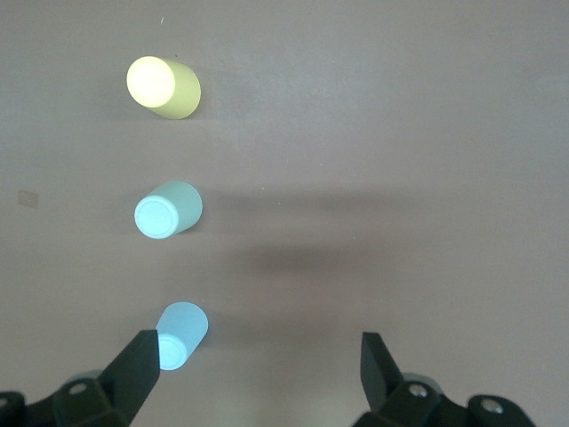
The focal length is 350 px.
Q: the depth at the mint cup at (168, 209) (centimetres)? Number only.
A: 42.3
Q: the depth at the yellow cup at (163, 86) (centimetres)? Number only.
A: 38.8
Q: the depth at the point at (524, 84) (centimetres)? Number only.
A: 46.5
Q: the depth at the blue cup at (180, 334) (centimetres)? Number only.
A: 47.8
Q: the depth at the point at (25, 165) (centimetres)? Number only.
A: 50.0
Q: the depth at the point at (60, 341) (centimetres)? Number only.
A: 56.2
